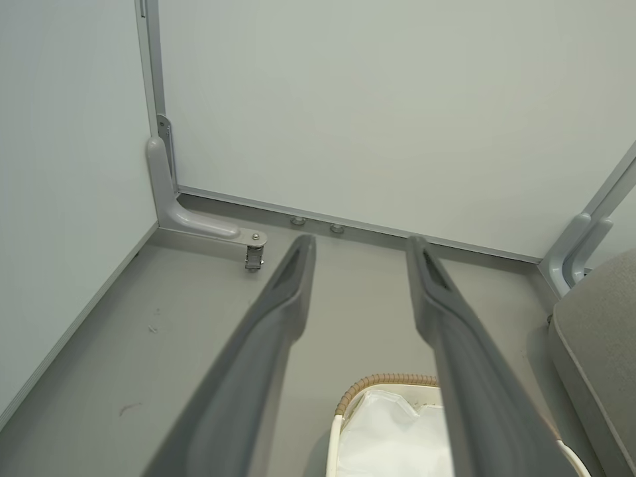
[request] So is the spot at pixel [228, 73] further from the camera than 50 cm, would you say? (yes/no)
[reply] yes
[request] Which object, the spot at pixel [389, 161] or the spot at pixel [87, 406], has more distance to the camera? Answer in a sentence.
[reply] Out of the spot at pixel [389, 161] and the spot at pixel [87, 406], the one further from the camera is the spot at pixel [389, 161].
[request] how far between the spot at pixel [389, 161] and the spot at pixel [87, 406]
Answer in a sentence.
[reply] In the real scene, the spot at pixel [389, 161] and the spot at pixel [87, 406] are separated by 70.5 cm, point to point.
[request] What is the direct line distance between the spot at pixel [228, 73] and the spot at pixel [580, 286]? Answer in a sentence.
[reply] The distance from the spot at pixel [228, 73] to the spot at pixel [580, 286] is 81.0 cm.
